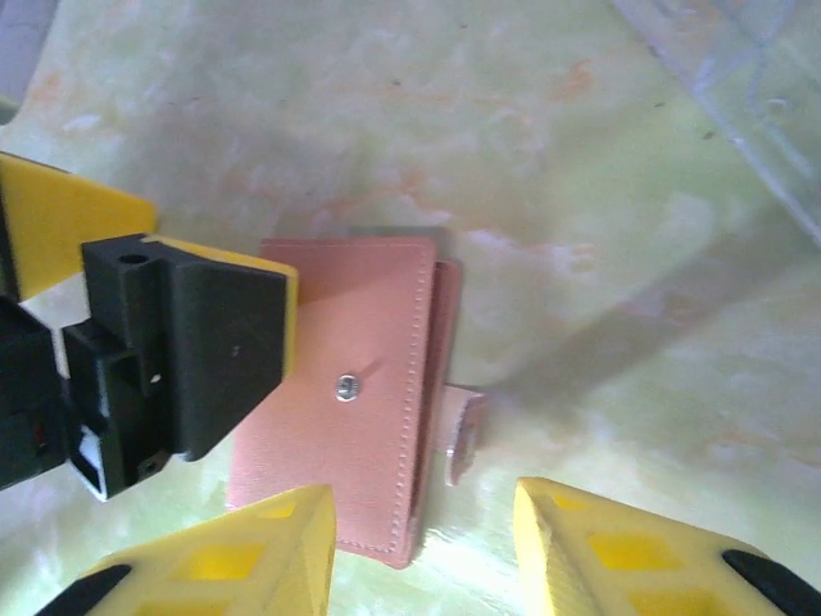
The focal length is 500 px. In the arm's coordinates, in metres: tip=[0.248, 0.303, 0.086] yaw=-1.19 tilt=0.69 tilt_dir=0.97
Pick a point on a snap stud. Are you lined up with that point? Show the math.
Snap stud: at (345, 384)
Spot straight below the gripper: (519, 448)
Gap right in the picture ≈ -0.055 m
Gap up in the picture ≈ 0.021 m
Picture right, in the arm's axes = (cos(yaw), sin(yaw)) = (cos(-1.19), sin(-1.19)) = (0.372, -0.928)
Picture up, in the arm's axes = (-sin(yaw), cos(yaw)) = (0.928, 0.372)
Move = gap right × picture right + gap up × picture up = -0.055 × (0.372, -0.928) + 0.021 × (0.928, 0.372) = (-0.001, 0.059) m
New position = tip + move = (0.248, 0.303) + (-0.001, 0.059) = (0.247, 0.362) m
Length of the move = √((-0.001)² + 0.059²) = 0.059 m
Lined up (within 0.02 m)? 0.059 ≥ 0.02, so no
